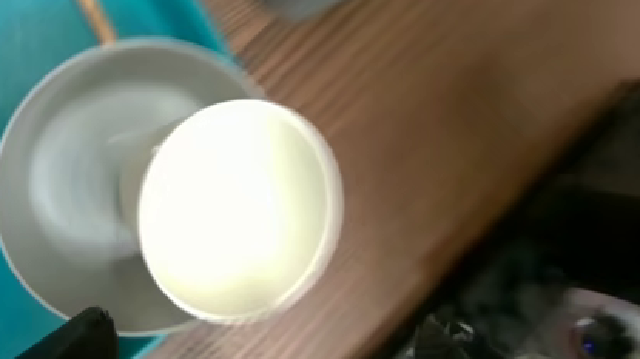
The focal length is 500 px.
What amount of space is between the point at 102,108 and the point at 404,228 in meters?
0.20

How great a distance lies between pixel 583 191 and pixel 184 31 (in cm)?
27.5

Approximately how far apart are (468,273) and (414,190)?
2.59 inches

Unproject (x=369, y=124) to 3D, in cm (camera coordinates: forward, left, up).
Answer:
(30.2, -2.9, 3.3)

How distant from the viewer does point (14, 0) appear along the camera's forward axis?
0.20m

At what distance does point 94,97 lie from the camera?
206 millimetres

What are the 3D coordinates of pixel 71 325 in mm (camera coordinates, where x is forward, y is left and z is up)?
(80, 41, -24)

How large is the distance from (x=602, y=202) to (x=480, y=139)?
0.261 feet

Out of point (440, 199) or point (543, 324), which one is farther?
point (543, 324)

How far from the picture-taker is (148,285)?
22.7 cm

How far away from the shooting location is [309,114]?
28.2cm

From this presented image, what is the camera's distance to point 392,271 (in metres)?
0.32

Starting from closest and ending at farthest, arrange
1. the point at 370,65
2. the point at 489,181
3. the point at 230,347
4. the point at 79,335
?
1. the point at 79,335
2. the point at 230,347
3. the point at 370,65
4. the point at 489,181

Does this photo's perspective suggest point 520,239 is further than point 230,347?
Yes

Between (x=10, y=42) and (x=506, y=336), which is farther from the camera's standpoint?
(x=506, y=336)

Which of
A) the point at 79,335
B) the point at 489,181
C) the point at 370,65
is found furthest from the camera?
the point at 489,181

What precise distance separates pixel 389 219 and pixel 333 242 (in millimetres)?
41

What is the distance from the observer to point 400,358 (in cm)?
32.0

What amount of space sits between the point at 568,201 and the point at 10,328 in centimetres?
33.0

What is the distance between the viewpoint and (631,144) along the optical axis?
0.40 meters

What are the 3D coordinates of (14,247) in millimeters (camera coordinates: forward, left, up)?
(181, 117, -26)

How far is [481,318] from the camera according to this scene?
1.097ft

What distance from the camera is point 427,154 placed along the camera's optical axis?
1.073 feet
